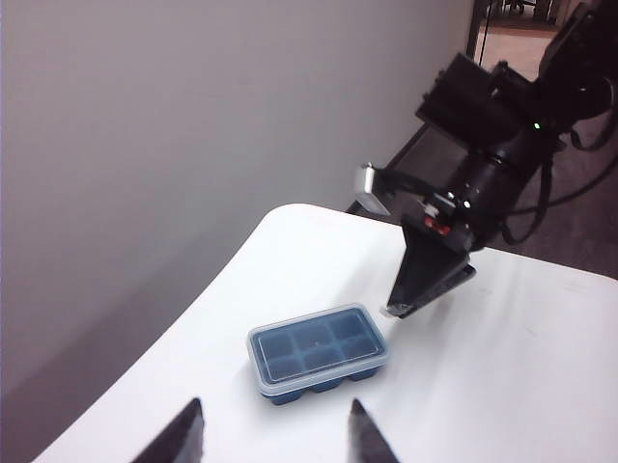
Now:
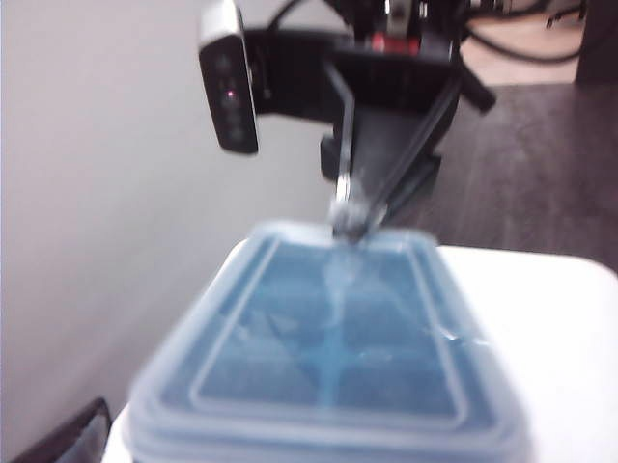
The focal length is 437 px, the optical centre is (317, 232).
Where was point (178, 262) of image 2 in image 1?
[204, 220]
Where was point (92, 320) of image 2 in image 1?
[116, 261]
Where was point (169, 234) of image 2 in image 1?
[200, 191]
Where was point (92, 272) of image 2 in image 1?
[124, 214]
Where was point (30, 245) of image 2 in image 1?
[71, 178]
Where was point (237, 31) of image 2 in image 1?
moved
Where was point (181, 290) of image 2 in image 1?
[202, 248]
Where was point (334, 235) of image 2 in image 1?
moved
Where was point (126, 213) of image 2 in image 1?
[164, 163]
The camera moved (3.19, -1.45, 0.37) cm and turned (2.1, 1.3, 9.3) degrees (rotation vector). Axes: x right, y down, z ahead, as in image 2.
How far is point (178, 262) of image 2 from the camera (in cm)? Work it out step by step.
Match in image 1: (204, 220)
Lens distortion: small
Without the rotation = (204, 220) rotated by (-2.1, -1.3, -9.3) degrees = (194, 255)
Shift in x = 194 - 178 = 16 px
Pixels from centre = 194 - 317 = -123 px
Depth = (focal length * move right - pixels from centre * move ahead) / shift = (437 * 3.19 - (-123) * 0.37) / 16 = (1394.03 - (-45.51)) / 16 = 1439.54 / 16 = 90.0 cm
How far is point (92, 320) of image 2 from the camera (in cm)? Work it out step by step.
Match in image 1: (116, 261)
Lens distortion: small
Without the rotation = (116, 261) rotated by (-2.1, -1.3, -9.3) degrees = (112, 311)
Shift in x = 112 - 92 = 20 px
Pixels from centre = 112 - 317 = -205 px
Depth = (focal length * move right - pixels from centre * move ahead) / shift = (437 * 3.19 - (-205) * 0.37) / 20 = (1394.03 - (-75.85)) / 20 = 1469.88 / 20 = 73.5 cm
